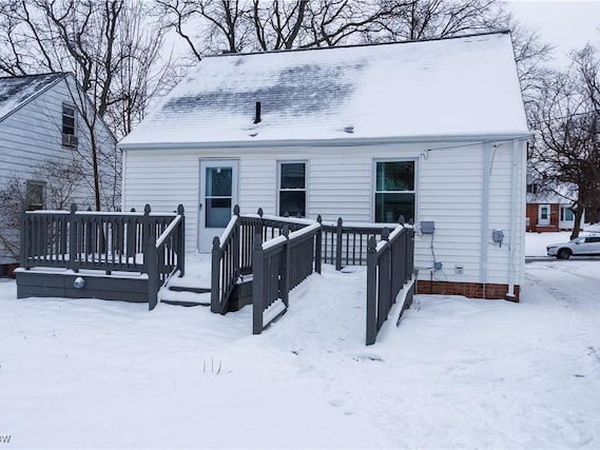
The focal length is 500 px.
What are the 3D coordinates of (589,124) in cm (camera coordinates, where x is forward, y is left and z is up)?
(2559, -1475, 510)

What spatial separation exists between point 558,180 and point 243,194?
25.5 metres

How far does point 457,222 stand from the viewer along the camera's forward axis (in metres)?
9.68

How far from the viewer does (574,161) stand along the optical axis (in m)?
27.0

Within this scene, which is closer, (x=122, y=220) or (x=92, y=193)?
(x=122, y=220)

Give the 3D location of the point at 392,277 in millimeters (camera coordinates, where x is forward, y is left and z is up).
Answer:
(6635, -1234, -703)

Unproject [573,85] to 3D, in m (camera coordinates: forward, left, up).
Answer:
(25.87, -14.06, 7.17)

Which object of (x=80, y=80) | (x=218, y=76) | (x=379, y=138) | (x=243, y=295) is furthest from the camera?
(x=80, y=80)

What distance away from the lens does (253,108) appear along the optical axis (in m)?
11.7

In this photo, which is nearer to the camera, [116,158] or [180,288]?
[180,288]

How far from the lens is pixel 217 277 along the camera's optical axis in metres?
6.44

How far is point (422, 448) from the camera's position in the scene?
10.7 ft

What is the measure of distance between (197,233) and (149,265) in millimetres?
4000

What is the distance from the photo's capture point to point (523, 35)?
27186 millimetres

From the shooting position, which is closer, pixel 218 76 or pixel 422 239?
pixel 422 239

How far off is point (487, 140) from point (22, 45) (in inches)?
824

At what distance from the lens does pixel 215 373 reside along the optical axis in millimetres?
4484

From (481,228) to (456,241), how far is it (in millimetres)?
530

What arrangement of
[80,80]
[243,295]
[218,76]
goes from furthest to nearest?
[80,80], [218,76], [243,295]

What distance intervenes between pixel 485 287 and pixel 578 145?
20.2 metres

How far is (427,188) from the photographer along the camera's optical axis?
9.86 meters

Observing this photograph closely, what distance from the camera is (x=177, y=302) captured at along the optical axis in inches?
277

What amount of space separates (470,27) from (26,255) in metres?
23.3
